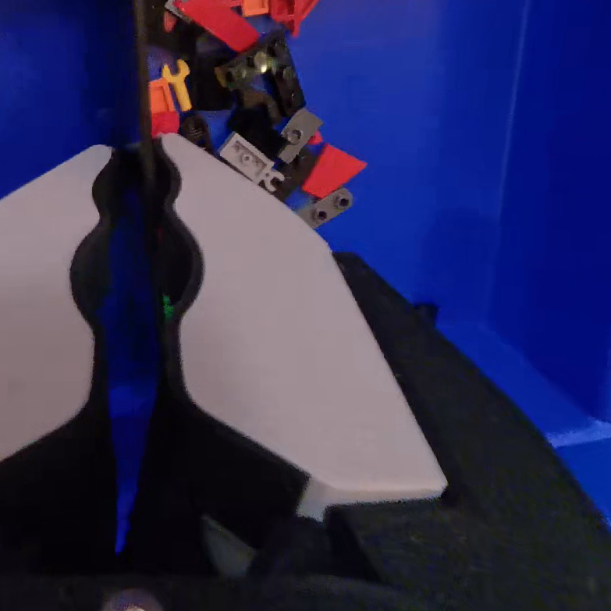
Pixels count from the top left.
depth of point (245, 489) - 7.3 centimetres.
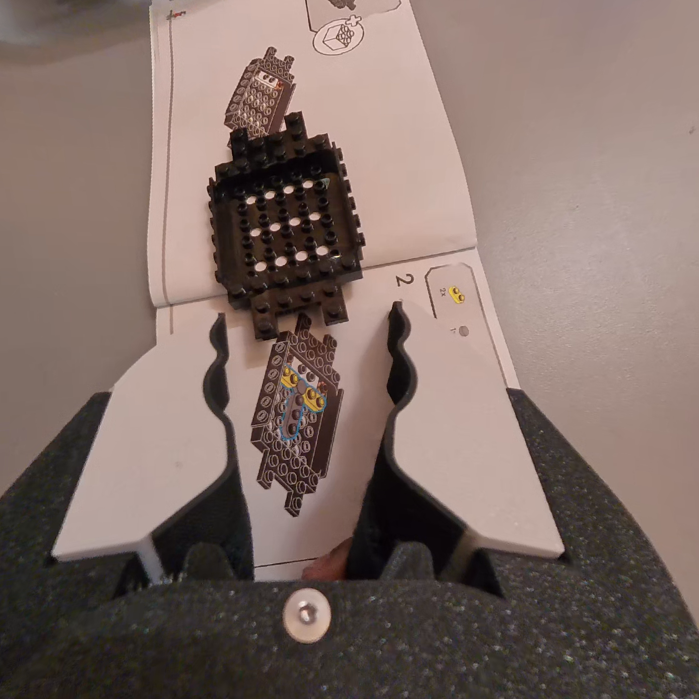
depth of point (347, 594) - 5.3 centimetres.
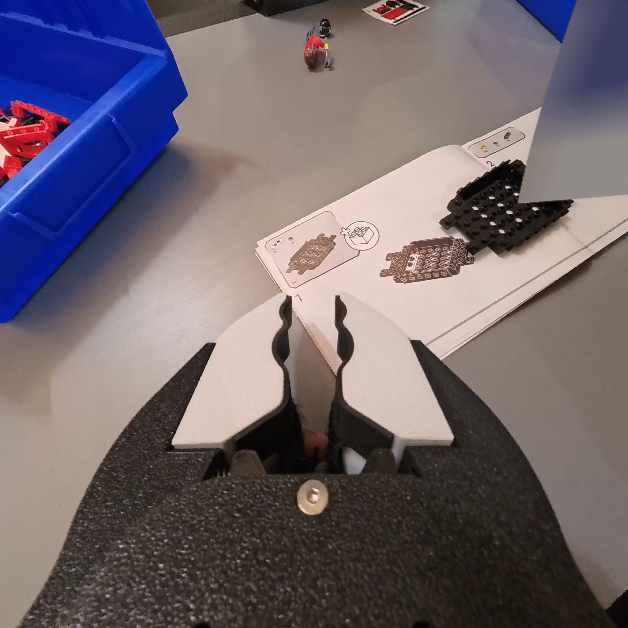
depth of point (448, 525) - 4.6 centimetres.
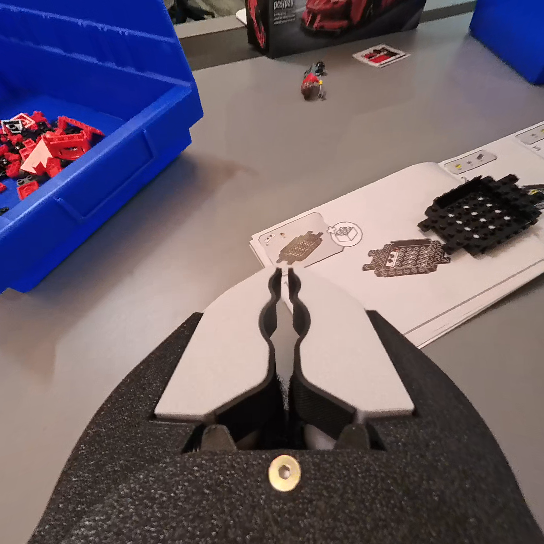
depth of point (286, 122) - 30.8 centimetres.
